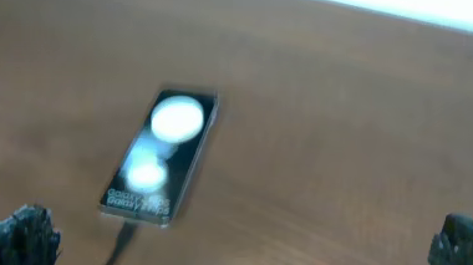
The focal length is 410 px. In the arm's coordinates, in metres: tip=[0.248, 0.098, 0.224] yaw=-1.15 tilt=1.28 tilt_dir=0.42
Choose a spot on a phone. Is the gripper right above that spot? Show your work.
Phone: at (148, 184)
Spot straight below the gripper: below the image
Offset right in the image ≈ -0.098 m
Offset up in the image ≈ 0.173 m
Image right, in the arm's axes = (cos(yaw), sin(yaw)) = (cos(-1.15), sin(-1.15)) = (0.408, -0.913)
Image up, in the arm's axes = (-sin(yaw), cos(yaw)) = (0.913, 0.408)
Move = offset right · image right + offset up · image up = -0.098 · (0.408, -0.913) + 0.173 · (0.913, 0.408) = (0.118, 0.160) m
Target = tip + move = (0.248, 0.098) + (0.118, 0.160) = (0.366, 0.258) m
Length of the move = √(0.118² + 0.160²) = 0.199 m
Lined up (within 0.02 m)? 0.199 ≥ 0.02, so no
